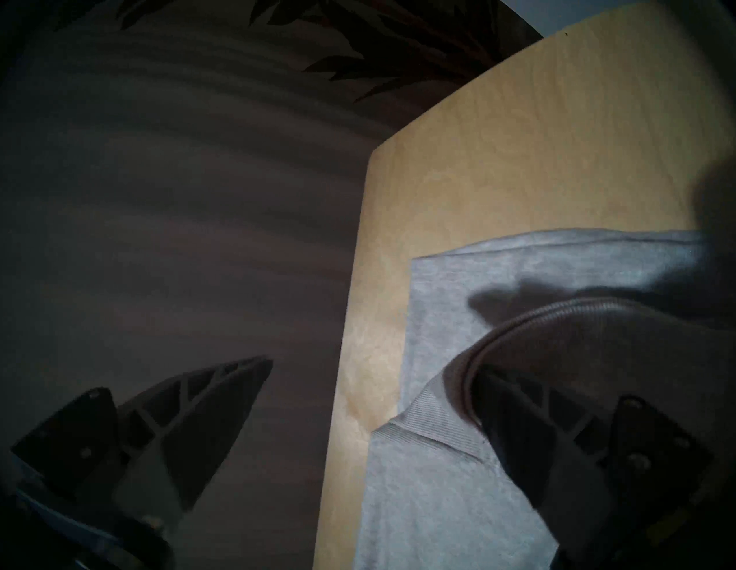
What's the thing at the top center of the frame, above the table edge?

It's some dark, pointed leaves, like those of a plant.

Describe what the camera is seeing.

A dark two-fingered gripper is open at the edge of a light wooden table, with a grey garment on the table by its right finger and a dark floor on the left.

What's the distance from my viewpoint to the hem at pixel (558,314)? Give it in centimeters. Roughly is fine. Number only.

11

Give the range difference of the surface at (88,307) relative to the surface at (554,174). Give it in centimeters. Roughly is fine. Number only.

45

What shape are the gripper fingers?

They're tapered wedges that narrow to a point, with cutouts between ribs.

Looking from the camera, how much further away is the surface at (182,337) than the surface at (611,466)? Give it in centimeters. Roughly is fine. Number only.

65

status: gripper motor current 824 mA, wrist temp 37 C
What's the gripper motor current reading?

The gripper motor current is 824 mA.

